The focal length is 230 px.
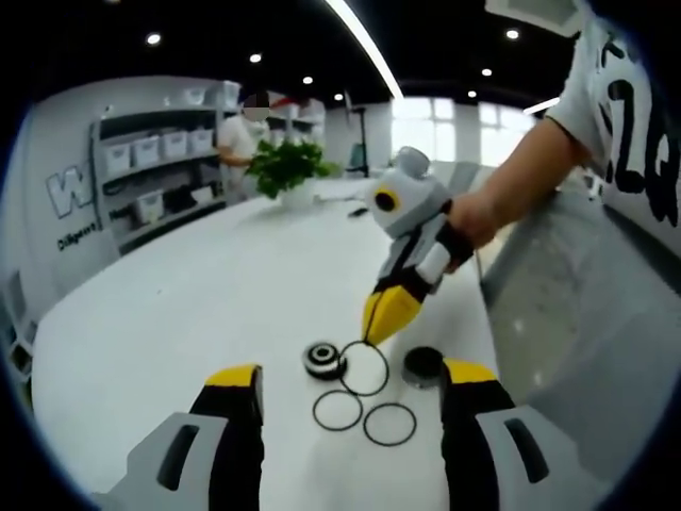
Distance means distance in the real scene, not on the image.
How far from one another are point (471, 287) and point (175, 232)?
1.133 m

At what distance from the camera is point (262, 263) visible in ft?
1.483

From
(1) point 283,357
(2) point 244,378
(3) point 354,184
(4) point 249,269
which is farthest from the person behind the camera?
(3) point 354,184

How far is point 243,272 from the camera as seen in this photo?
0.420 metres

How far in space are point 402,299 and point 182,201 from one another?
2.533 metres

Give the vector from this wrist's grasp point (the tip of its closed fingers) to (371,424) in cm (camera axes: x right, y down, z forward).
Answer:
(1.7, 7.8, 3.8)

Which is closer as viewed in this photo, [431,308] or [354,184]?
[431,308]

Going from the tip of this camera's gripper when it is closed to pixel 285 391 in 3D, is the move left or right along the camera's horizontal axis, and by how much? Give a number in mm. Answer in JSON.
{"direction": "left", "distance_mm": 63}

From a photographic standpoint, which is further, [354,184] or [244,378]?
[354,184]

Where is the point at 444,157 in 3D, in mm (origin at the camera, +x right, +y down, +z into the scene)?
(2035, -2183, 4087)

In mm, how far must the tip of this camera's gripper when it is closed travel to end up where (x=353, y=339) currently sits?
138

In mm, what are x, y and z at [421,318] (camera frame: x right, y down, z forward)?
(95, 74, 272)

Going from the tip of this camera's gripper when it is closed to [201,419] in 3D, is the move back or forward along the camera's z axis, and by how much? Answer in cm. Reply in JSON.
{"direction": "back", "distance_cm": 6.5}

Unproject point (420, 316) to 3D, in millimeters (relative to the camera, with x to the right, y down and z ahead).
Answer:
(95, 72, 276)

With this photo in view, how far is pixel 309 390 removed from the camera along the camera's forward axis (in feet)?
0.619

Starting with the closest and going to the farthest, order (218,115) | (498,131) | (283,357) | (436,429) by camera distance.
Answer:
1. (436,429)
2. (283,357)
3. (218,115)
4. (498,131)

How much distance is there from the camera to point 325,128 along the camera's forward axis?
14.955 ft

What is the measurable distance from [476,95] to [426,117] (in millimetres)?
1353

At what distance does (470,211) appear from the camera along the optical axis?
0.213 m

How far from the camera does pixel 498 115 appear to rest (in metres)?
3.271

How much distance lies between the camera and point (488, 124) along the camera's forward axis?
345.0 centimetres

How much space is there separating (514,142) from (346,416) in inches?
214.90

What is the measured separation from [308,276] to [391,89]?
4824 mm

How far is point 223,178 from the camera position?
84.82 inches

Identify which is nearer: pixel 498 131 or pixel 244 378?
pixel 244 378

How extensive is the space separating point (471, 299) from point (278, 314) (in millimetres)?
279

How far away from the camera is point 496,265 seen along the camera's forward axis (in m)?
0.312
